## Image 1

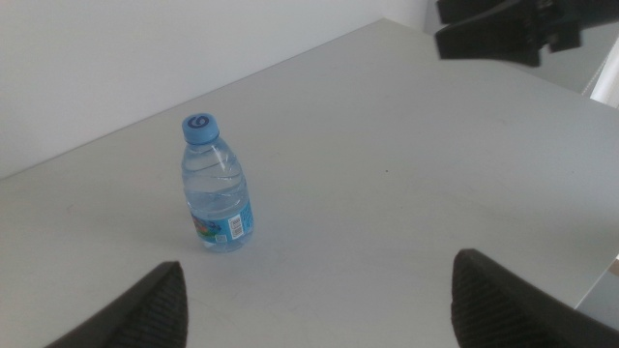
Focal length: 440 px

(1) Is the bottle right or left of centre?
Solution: left
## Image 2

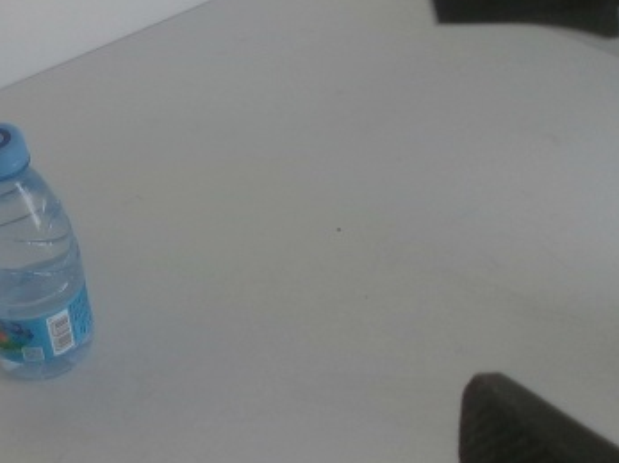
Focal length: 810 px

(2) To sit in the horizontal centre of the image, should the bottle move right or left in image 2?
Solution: right
